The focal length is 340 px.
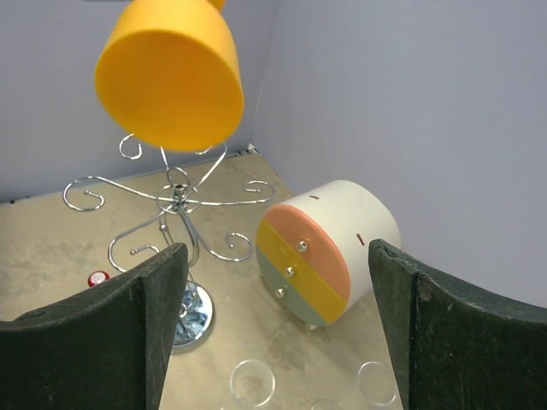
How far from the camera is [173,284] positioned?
128mm

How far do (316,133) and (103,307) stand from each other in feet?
2.68

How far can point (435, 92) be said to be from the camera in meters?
0.59

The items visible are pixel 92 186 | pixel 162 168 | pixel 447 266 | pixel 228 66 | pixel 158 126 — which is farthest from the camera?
pixel 162 168

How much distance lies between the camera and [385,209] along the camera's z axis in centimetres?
62.9

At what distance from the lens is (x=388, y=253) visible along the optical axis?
0.12 m

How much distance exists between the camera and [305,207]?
1.908ft

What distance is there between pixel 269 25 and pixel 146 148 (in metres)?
0.46

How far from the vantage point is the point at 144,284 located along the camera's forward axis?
102 mm

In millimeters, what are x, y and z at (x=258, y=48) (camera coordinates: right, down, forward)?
(-55, -430, 890)

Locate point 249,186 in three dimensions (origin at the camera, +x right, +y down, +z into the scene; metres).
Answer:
(-0.086, -0.065, 0.959)

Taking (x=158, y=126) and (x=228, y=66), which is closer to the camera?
(x=228, y=66)

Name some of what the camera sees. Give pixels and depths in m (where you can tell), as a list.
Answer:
- drum (333,247): 0.534 m
- wine glass (170,77)
- rack (175,202): 0.423 m

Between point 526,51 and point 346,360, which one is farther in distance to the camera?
point 346,360

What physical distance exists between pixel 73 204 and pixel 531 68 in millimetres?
921

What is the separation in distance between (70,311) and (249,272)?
69.3 centimetres

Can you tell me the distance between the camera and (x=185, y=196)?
0.43 m

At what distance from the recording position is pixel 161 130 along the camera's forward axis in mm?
202
